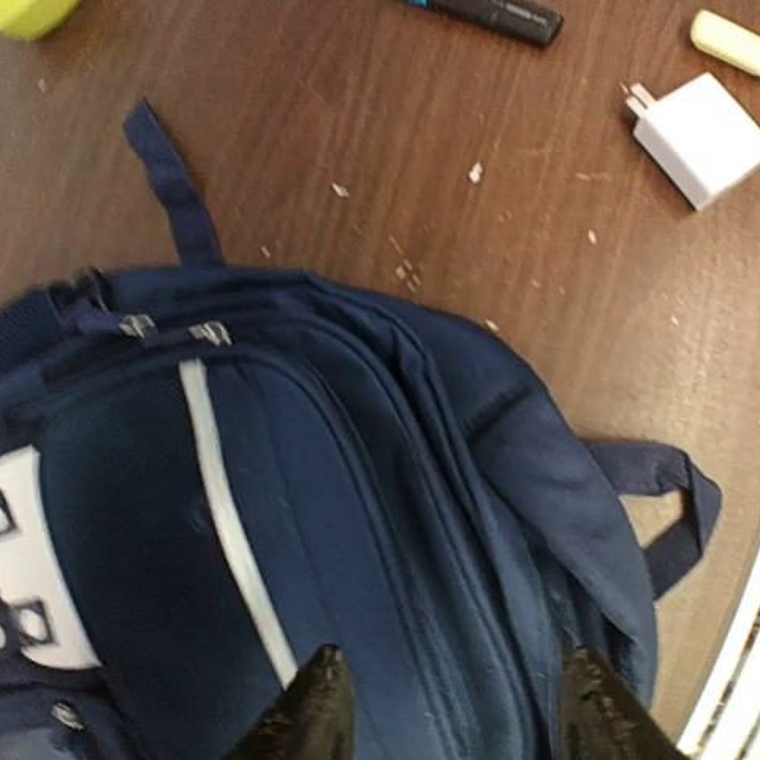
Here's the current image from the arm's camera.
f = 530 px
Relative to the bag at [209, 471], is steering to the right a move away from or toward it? away from
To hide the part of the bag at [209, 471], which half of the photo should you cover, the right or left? left
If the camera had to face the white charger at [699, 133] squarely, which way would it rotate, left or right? right
